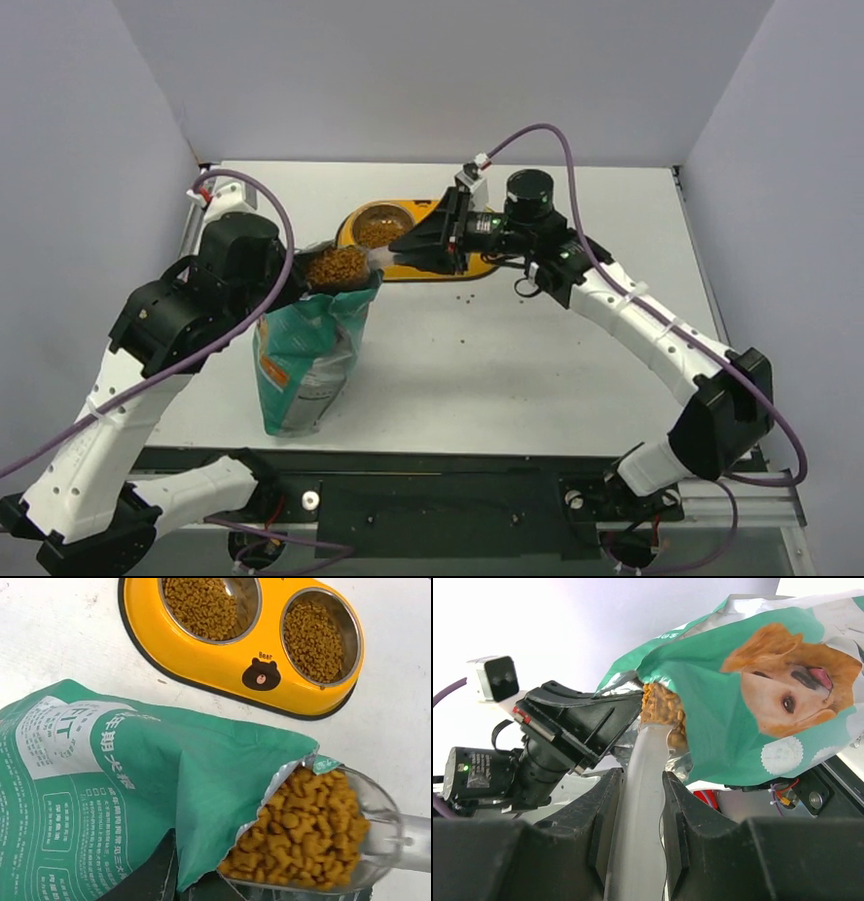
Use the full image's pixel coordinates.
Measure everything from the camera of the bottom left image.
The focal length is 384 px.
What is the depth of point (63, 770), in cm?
16.5
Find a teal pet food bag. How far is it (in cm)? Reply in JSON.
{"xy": [114, 783], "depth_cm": 15.2}
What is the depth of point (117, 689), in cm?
47.0
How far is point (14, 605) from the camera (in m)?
0.430
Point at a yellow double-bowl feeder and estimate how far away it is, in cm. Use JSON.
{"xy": [255, 667], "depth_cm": 49.3}
